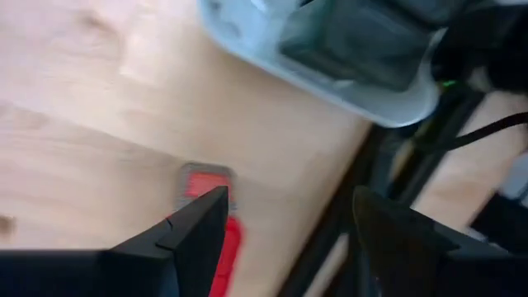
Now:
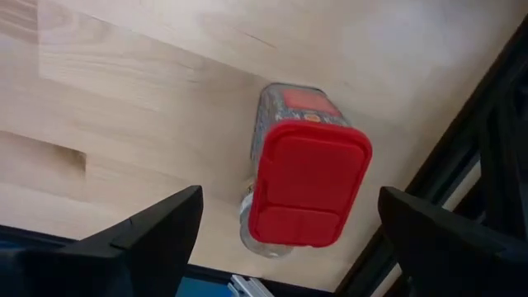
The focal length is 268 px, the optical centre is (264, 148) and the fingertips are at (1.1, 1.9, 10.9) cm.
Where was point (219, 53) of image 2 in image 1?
[142, 140]
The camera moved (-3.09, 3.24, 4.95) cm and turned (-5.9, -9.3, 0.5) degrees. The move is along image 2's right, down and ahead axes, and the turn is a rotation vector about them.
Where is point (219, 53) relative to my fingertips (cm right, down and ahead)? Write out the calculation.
Match in image 1: (142, 140)
Lens distortion: small
With the camera's turn undone = (142, 140) rotated by (5.9, 9.3, -0.5) degrees = (190, 114)
Shift in y = 114 − 53 = 61 px
Pixels from centre = 114 − 148 = -34 px
Depth = (focal length × move down − pixels from centre × move ahead) / shift = (268 × 3.24 − (-34) × 4.95) / 61 = (868.32 − (-168.3)) / 61 = 1036.62 / 61 = 17.0 cm
Right of the camera = (x − centre x) × depth / focal length = (219 − 264) × 17.0 / 268 = -2.9 cm
Down from the camera = (y − centre y) × depth / focal length = (53 − 148) × 17.0 / 268 = -6.0 cm
Offset = (right, down, depth) − fingertips = (-2.9, -6.0, 17.0) − (1.1, 1.9, 10.9) = (-4.0, -7.9, 6.1) cm
Would the fingertips close on that exact spot? no
